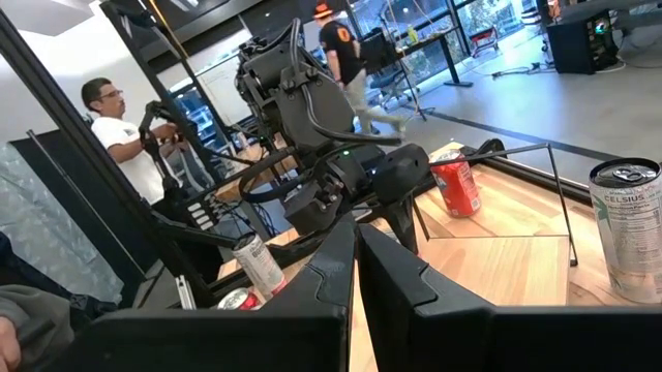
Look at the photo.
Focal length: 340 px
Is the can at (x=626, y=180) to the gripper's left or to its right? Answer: Right
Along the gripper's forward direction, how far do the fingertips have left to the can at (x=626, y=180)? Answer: 19.0 cm
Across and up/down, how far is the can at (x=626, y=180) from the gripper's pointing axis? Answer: 25.9 cm to the right, 4.7 cm down
